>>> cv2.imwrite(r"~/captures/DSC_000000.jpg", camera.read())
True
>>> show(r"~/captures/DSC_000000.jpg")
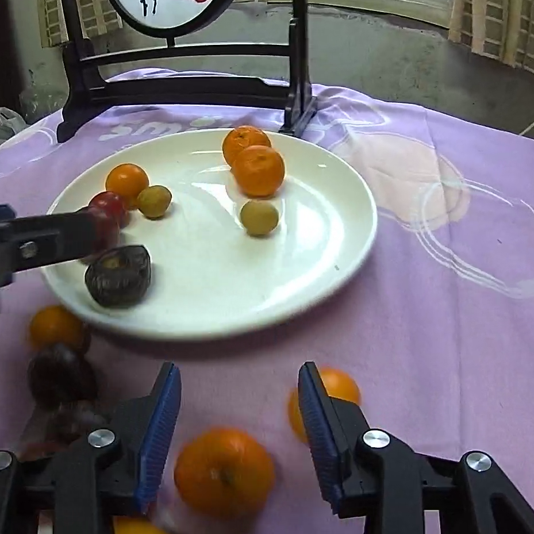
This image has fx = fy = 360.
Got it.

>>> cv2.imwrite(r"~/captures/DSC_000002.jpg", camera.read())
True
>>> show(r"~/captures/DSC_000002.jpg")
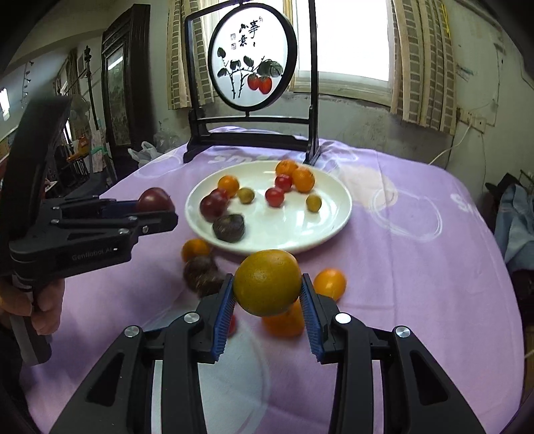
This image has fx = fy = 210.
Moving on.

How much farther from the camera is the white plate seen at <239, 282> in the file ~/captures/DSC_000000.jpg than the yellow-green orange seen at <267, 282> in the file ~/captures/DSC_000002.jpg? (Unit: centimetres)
13.0
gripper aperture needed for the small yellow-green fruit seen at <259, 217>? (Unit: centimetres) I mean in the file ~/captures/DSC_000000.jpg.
2.9
